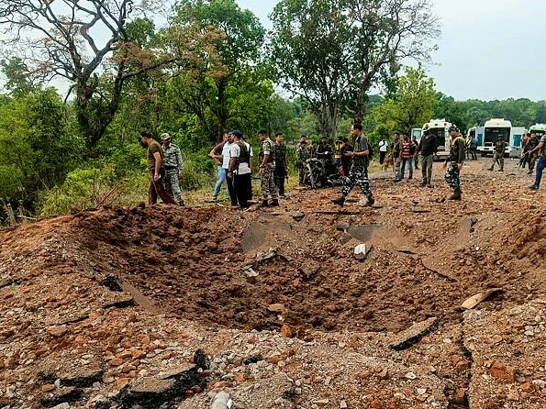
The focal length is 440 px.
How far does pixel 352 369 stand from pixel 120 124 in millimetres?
19988

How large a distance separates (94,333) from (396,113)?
3757 cm

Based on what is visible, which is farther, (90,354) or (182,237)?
(182,237)

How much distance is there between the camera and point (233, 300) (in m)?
5.02

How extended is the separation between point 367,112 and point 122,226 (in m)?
36.3

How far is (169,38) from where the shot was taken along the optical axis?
61.7 feet

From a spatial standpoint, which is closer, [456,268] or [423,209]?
[456,268]

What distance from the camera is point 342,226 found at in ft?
24.0

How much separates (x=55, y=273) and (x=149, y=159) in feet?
11.8

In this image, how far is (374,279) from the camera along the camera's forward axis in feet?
19.5

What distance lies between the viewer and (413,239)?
6.82m

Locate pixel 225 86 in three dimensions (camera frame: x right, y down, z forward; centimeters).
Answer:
(-261, -647, 2441)

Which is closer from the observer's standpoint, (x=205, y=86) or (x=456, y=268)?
(x=456, y=268)

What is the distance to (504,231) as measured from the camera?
6.16m

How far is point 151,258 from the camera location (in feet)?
18.3

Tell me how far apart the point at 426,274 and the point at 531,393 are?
2.97 meters

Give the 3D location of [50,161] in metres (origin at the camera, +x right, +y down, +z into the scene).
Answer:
(-6.31, -1.21, 12.74)

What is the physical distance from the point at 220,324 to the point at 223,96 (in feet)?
71.4

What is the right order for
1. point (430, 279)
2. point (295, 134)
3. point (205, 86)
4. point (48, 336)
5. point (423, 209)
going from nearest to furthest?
point (48, 336) → point (430, 279) → point (423, 209) → point (205, 86) → point (295, 134)

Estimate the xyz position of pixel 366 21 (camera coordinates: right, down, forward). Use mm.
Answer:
(5029, -9822, 23762)

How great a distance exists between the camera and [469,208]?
7.72 m

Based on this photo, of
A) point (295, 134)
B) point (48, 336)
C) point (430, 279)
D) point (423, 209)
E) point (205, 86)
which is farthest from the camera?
point (295, 134)

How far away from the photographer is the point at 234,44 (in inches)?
961
